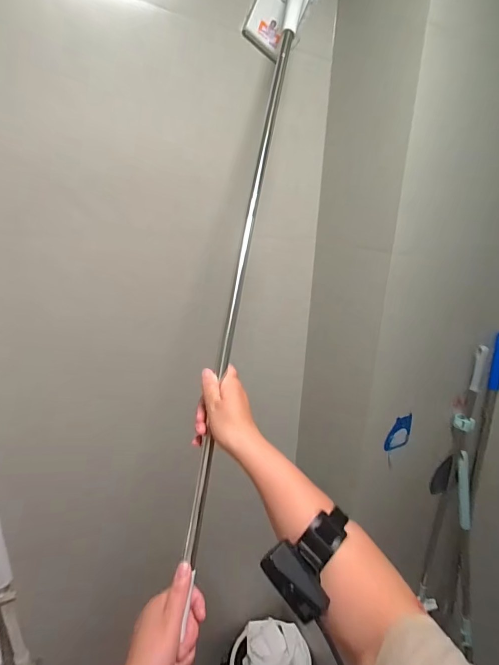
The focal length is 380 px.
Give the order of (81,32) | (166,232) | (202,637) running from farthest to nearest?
(202,637), (166,232), (81,32)

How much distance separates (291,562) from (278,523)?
0.154ft

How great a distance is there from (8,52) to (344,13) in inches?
26.23

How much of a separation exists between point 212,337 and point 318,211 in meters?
0.471

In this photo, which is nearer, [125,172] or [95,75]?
[95,75]

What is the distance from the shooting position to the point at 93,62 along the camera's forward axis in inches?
28.73

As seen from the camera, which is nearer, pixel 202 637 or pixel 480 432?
pixel 480 432

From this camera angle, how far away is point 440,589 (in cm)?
115.8

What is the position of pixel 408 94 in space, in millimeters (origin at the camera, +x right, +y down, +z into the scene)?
(300, -444, 669)

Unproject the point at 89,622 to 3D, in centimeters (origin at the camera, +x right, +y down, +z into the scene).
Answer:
(-43.0, 79.8, 111.6)

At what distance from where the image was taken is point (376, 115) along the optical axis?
2.448 feet

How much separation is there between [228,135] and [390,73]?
34.8 cm

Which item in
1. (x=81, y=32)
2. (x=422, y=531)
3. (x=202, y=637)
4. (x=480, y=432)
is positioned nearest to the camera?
(x=81, y=32)

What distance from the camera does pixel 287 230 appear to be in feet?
3.247

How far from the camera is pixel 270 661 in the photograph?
1.200 metres

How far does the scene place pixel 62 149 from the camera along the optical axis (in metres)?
0.811

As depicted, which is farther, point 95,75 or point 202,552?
point 202,552

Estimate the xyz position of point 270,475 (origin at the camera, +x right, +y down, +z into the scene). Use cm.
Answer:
(2.7, 16.3, 43.7)

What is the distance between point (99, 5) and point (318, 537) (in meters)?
0.898

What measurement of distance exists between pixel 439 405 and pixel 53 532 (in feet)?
3.863

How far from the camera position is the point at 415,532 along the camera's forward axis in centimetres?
118.1

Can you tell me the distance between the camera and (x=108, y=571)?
116.7cm

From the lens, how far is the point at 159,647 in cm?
41.9
